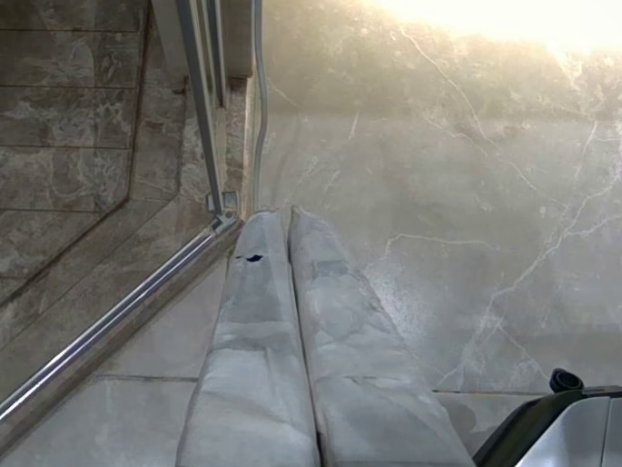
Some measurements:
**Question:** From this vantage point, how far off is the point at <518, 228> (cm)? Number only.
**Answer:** 70.6

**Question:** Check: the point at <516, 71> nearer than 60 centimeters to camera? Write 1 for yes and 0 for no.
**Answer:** 0

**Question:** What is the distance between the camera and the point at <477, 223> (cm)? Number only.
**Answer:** 70.2

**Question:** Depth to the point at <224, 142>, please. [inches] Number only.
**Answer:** 25.2

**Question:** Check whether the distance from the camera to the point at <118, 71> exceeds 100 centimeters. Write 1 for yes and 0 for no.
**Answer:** 0

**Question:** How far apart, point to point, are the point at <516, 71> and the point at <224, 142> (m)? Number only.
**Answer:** 0.375

